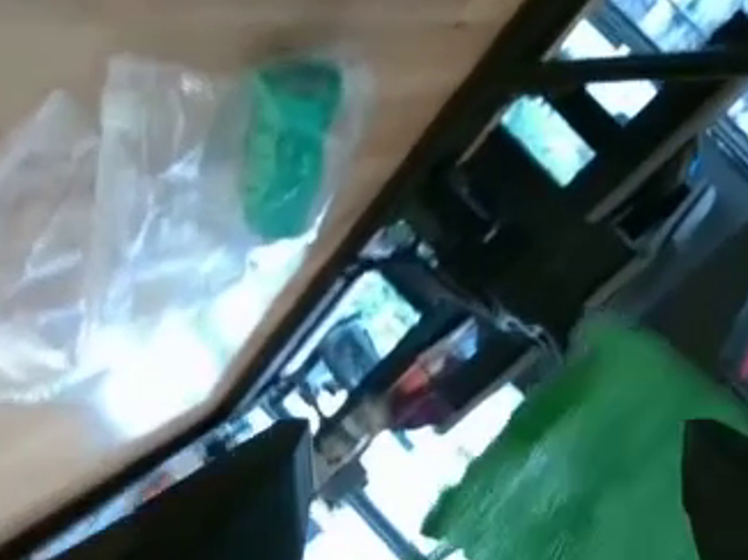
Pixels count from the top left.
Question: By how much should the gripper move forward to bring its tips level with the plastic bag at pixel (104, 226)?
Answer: Estimated 19.6 cm.

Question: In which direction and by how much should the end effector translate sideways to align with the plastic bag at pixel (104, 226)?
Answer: Should be 14.3 cm left.

